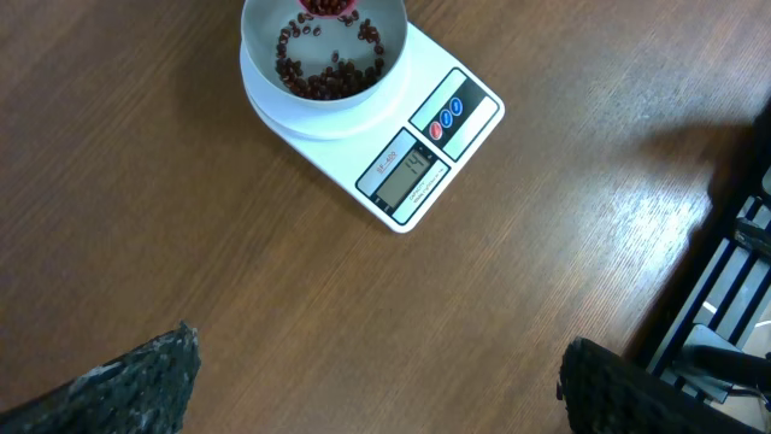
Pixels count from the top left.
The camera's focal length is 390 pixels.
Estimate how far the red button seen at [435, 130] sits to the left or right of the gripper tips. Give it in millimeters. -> Right 43 mm.
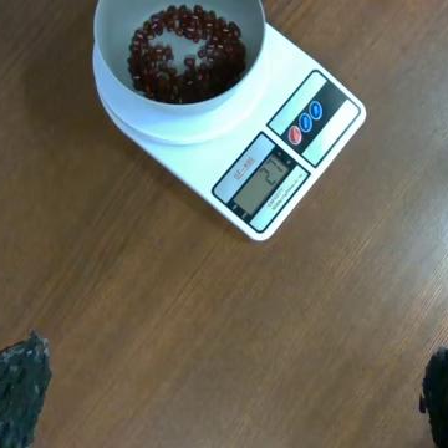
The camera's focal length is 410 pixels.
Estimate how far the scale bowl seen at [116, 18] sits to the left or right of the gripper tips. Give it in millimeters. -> Left 95 mm.
